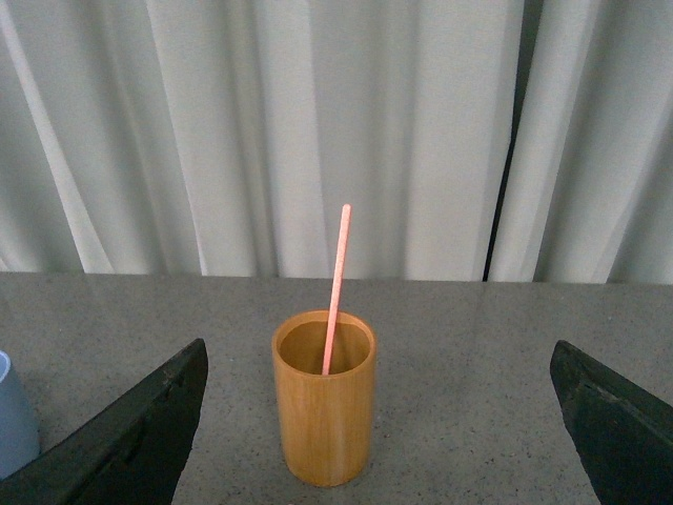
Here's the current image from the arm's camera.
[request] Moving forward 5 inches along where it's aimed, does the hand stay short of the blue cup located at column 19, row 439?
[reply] Yep
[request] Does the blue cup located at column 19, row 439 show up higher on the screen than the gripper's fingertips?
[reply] Nope
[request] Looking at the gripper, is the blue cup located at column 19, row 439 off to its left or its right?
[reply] Left
